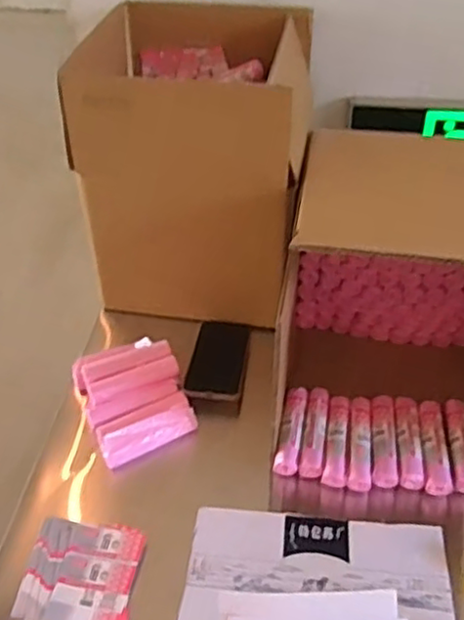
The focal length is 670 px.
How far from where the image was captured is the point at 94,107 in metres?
0.839

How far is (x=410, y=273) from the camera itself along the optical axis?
0.926 m

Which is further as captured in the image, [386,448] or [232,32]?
[232,32]

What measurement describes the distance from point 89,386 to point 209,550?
27.7cm

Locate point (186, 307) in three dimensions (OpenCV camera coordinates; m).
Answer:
(-0.071, -0.005, 1.029)

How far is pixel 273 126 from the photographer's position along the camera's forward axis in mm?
808

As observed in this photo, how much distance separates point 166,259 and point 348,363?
318mm

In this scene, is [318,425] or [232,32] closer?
[318,425]

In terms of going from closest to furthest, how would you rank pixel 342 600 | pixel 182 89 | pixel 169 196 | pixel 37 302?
1. pixel 342 600
2. pixel 182 89
3. pixel 169 196
4. pixel 37 302

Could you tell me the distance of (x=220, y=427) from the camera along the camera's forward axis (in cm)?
93.8

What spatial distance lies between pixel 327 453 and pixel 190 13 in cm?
67.8

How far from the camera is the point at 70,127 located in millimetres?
853

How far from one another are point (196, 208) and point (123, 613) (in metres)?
0.509

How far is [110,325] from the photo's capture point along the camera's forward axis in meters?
1.058

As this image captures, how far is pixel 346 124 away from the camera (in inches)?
42.13

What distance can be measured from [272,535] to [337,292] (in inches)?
14.55

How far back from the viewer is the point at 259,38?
100.8 centimetres

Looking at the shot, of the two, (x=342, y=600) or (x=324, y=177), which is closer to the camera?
(x=342, y=600)

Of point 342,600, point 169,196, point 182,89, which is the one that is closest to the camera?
point 342,600

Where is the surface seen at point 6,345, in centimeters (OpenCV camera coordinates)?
(-58.2, 9.0, 171.5)

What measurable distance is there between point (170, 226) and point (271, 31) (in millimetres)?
335

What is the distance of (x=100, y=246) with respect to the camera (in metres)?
0.993

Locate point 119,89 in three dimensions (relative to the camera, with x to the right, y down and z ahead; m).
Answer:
(-0.140, -0.276, 0.823)
